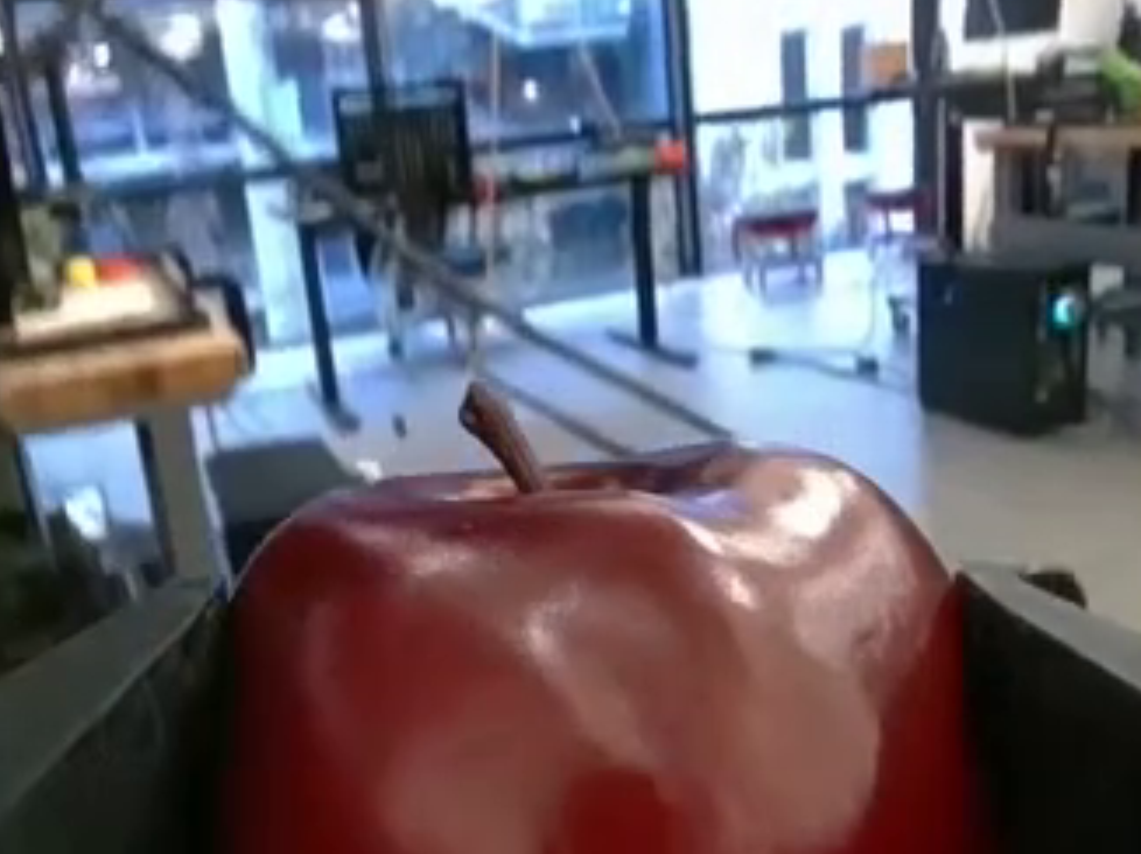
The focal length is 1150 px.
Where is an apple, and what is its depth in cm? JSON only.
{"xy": [603, 852], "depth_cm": 7.8}
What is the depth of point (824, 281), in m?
4.692
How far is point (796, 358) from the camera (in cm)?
407.7
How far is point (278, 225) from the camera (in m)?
4.190
